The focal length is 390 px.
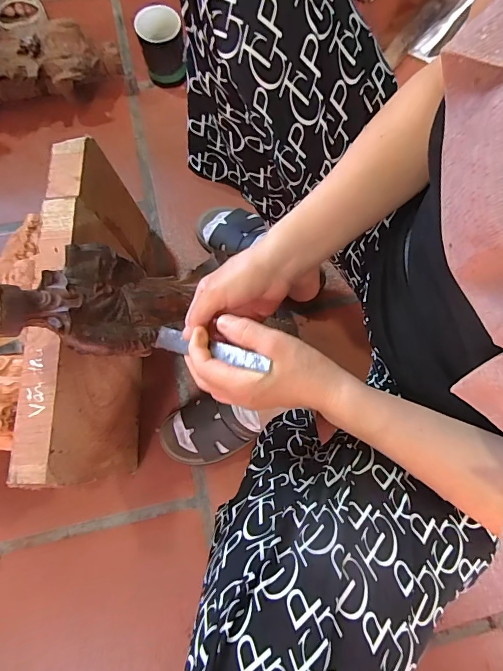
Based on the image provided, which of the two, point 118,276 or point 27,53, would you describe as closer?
point 118,276

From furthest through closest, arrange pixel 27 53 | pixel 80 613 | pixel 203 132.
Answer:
pixel 27 53, pixel 80 613, pixel 203 132

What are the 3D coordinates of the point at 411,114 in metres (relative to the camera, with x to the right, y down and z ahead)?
(0.132, -0.179, 0.316)

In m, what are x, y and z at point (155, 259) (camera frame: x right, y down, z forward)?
(-0.162, -0.131, 0.686)

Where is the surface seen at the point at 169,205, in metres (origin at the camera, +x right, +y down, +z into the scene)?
(-0.142, -0.229, 0.706)

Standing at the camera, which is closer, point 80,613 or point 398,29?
point 80,613

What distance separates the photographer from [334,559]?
29.1 centimetres

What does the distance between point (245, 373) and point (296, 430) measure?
16.3 cm

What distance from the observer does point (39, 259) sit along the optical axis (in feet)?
1.458

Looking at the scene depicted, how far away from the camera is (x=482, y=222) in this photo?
6.30 inches

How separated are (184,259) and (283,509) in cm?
46.6

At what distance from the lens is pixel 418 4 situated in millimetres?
851

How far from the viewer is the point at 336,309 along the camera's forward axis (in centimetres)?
65.3

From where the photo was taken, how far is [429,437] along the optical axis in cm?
29.2

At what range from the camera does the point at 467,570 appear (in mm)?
322

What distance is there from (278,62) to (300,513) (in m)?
0.395

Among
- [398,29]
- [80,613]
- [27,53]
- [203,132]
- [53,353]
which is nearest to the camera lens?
[53,353]

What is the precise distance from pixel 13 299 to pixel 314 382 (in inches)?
10.31

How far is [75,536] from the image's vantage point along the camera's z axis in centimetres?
57.6

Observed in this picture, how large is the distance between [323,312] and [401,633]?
0.459m

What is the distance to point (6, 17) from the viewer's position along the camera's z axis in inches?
30.81

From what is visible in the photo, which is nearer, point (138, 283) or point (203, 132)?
point (138, 283)

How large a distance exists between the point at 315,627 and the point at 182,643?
1.256ft
